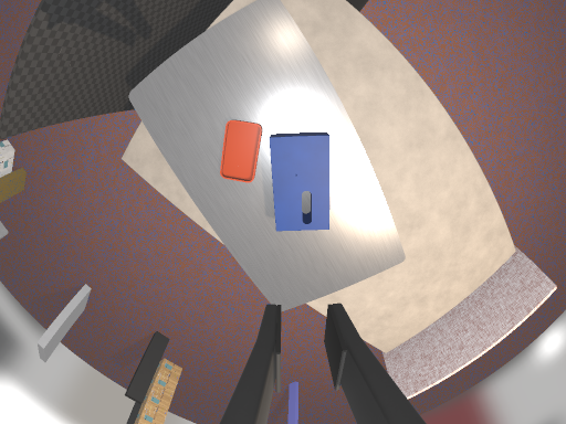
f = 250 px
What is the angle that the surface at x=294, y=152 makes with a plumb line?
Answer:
90 degrees.
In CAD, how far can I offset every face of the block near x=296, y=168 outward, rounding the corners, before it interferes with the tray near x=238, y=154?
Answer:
1.8 cm.
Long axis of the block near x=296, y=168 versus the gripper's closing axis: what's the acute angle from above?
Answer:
86 degrees.
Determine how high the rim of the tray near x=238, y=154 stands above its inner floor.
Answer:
0.9 cm.
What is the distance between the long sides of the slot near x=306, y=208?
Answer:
1.8 cm.
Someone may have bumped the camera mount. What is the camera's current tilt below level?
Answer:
65 degrees.
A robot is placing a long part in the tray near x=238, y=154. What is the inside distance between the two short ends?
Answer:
10.9 cm.
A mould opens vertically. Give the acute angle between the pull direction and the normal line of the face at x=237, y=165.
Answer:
0 degrees.
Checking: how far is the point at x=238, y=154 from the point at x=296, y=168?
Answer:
12.1 cm.
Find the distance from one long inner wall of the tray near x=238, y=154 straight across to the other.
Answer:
6.2 cm.
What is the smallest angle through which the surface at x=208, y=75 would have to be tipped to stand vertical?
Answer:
90 degrees.
